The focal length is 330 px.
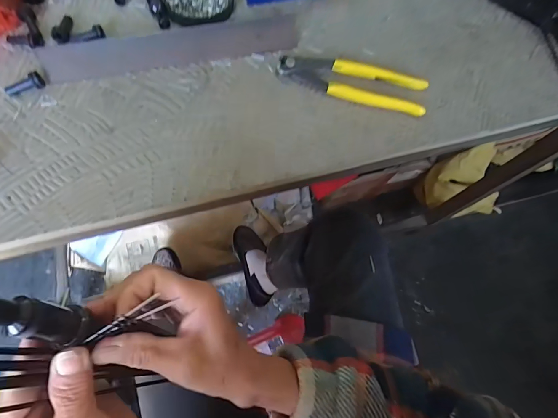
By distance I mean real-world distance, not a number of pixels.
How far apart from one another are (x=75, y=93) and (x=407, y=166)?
98.6 cm

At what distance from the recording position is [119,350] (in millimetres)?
185

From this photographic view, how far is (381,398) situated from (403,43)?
0.393m

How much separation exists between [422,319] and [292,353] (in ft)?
3.150

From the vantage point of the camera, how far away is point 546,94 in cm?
42.7

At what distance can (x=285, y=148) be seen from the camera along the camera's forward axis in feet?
1.147

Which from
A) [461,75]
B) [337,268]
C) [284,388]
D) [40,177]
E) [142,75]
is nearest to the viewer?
[284,388]

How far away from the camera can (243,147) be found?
0.344 meters

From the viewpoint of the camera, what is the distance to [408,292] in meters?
1.146

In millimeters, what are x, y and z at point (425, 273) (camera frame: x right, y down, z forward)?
(470, 210, 1139)

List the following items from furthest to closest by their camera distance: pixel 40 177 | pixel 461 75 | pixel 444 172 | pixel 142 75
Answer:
pixel 444 172 → pixel 461 75 → pixel 142 75 → pixel 40 177

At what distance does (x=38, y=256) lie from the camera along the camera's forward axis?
1025mm

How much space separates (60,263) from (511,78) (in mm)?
1098

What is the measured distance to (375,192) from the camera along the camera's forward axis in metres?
1.205

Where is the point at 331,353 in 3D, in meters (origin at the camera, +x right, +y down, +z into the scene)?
(0.042, 0.120, 0.282)

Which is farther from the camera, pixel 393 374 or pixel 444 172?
pixel 444 172

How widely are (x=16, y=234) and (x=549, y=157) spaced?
36.41 inches

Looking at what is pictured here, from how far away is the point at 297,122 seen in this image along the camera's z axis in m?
0.363

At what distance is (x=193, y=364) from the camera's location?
201mm

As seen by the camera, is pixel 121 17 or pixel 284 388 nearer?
pixel 284 388

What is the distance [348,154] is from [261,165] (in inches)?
3.50

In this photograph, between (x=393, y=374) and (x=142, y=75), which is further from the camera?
(x=142, y=75)

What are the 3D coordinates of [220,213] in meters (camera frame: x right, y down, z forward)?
(-0.198, 0.014, 1.087)
